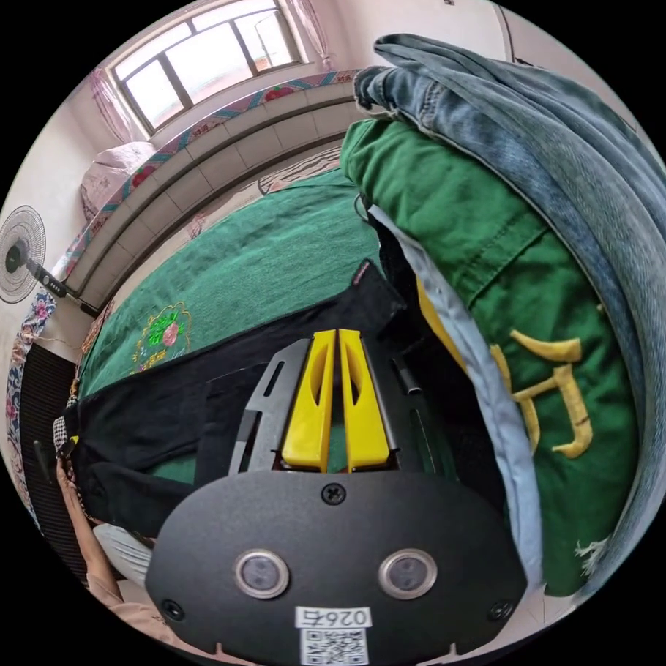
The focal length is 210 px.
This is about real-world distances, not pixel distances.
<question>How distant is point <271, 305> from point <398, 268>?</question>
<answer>They're about 27.4 centimetres apart.</answer>
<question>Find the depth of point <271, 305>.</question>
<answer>It's about 41.9 centimetres away.</answer>
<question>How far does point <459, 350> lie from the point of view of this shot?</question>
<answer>It's 12.9 centimetres away.</answer>
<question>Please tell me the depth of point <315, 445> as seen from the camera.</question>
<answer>Close to 6.3 centimetres.</answer>
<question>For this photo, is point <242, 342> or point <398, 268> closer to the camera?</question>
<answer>The nearer one is point <398, 268>.</answer>
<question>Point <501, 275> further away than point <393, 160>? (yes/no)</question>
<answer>no</answer>
